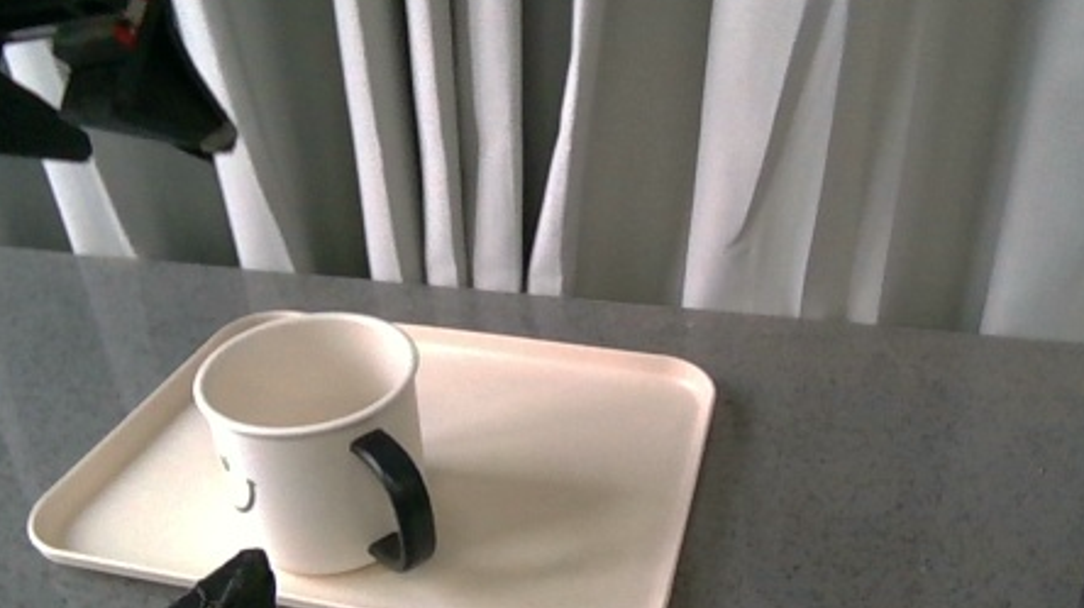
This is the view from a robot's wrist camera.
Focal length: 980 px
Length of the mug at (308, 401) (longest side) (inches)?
~4.7 inches.

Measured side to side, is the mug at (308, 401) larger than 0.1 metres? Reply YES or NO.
NO.

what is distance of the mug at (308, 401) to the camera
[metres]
~0.458 metres.

